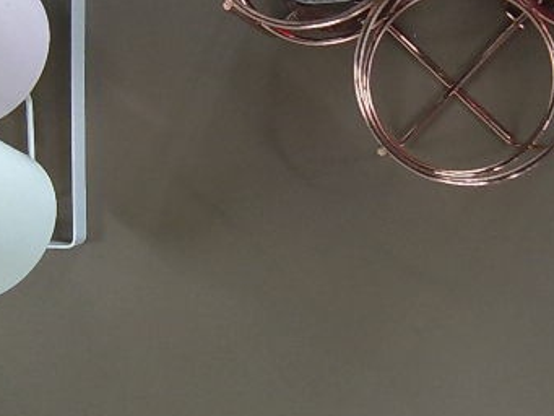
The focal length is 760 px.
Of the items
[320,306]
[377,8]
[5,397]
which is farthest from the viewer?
[5,397]

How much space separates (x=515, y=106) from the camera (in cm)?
37.7

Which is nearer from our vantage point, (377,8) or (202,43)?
(377,8)

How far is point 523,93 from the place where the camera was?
0.376 metres

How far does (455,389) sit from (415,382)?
0.021 metres

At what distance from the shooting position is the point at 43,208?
0.312 metres

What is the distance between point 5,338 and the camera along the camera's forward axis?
1.423ft

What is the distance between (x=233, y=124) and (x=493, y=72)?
138mm

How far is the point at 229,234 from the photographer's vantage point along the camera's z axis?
408mm

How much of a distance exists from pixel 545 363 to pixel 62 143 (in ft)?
0.917

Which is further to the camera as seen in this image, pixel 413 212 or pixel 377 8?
pixel 413 212

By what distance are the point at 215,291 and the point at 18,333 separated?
0.115 m

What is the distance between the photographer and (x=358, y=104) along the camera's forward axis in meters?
0.390

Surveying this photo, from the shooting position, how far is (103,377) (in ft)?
1.395

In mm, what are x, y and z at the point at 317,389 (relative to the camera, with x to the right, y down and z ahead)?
(22, 96, 405)

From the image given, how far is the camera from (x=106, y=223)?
419 mm

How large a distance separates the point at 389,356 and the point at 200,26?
20.1 centimetres

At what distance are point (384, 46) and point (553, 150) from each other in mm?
101

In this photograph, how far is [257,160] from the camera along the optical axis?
0.402m

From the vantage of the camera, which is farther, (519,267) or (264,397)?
(264,397)

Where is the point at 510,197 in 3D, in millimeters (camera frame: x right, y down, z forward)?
(120, -5, 381)

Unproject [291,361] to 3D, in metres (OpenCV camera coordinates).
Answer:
(0.008, 0.082, 0.406)

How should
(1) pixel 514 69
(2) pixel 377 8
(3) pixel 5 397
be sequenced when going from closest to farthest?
1. (2) pixel 377 8
2. (1) pixel 514 69
3. (3) pixel 5 397
